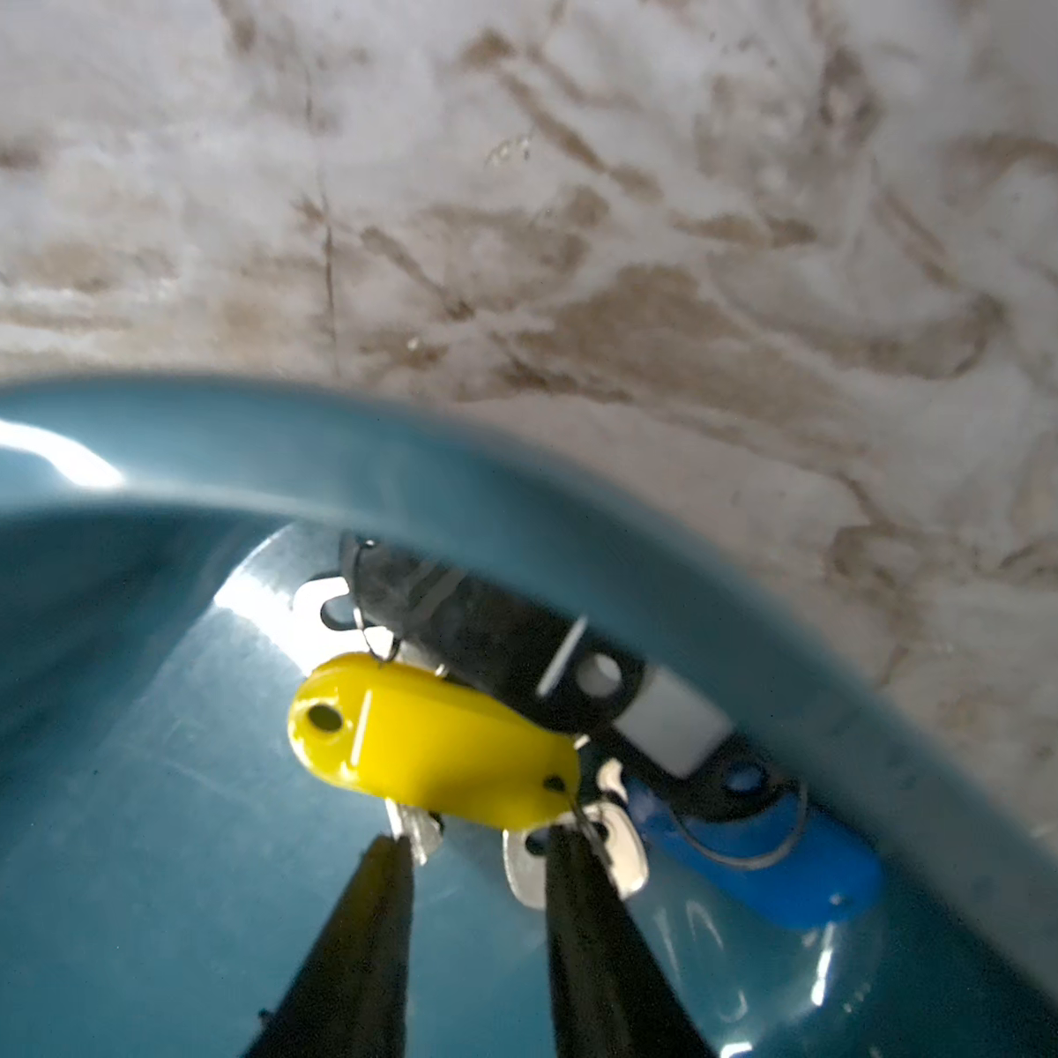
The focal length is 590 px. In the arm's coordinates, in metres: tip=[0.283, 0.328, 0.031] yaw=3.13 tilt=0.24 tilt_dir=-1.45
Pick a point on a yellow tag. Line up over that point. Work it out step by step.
Yellow tag: at (434, 741)
Going straight down, the gripper lands at: (485, 839)
Offset right in the picture: about -0.009 m
Offset up in the picture: about 0.018 m
Picture right, in the arm's axes = (cos(yaw), sin(yaw)) = (cos(3.13), sin(3.13)) = (-1.000, 0.012)
Picture up, in the arm's axes = (-sin(yaw), cos(yaw)) = (-0.012, -1.000)
Move = offset right * picture right + offset up * picture up = -0.009 * (-1.000, 0.012) + 0.018 * (-0.012, -1.000) = (0.009, -0.018) m
New position = tip + move = (0.283, 0.328) + (0.009, -0.018) = (0.292, 0.310) m
Length of the move = sqrt(0.009^2 + (-0.018)^2) = 0.02012 m
Lined up before moving (within 0.02 m)? 0.02012 >= 0.02, so no
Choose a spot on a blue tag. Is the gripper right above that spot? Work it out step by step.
Blue tag: at (815, 879)
Going straight down, the gripper lands at: (485, 839)
Offset right in the picture: about 0.055 m
Offset up in the picture: about -0.005 m
Picture right, in the arm's axes = (cos(yaw), sin(yaw)) = (cos(3.13), sin(3.13)) = (-1.000, 0.012)
Picture up, in the arm's axes = (-sin(yaw), cos(yaw)) = (-0.012, -1.000)
Move = offset right * picture right + offset up * picture up = 0.055 * (-1.000, 0.012) + (-0.005) * (-0.012, -1.000) = (-0.055, 0.006) m
New position = tip + move = (0.283, 0.328) + (-0.055, 0.006) = (0.228, 0.334) m
Length of the move = sqrt((-0.055)^2 + 0.006^2) = 0.055 m
Lined up (within 0.02 m)? 0.055 >= 0.02, so no
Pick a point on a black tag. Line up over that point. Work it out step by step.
Black tag: at (472, 622)
Going straight down, the gripper lands at: (485, 839)
Offset right in the picture: about -0.002 m
Offset up in the picture: about 0.038 m
Picture right, in the arm's axes = (cos(yaw), sin(yaw)) = (cos(3.13), sin(3.13)) = (-1.000, 0.012)
Picture up, in the arm's axes = (-sin(yaw), cos(yaw)) = (-0.012, -1.000)
Move = offset right * picture right + offset up * picture up = -0.002 * (-1.000, 0.012) + 0.038 * (-0.012, -1.000) = (0.002, -0.038) m
New position = tip + move = (0.283, 0.328) + (0.002, -0.038) = (0.285, 0.290) m
Length of the move = sqrt(0.002^2 + (-0.038)^2) = 0.038 m
Lined up before moving (within 0.02 m)? 0.038 >= 0.02, so no
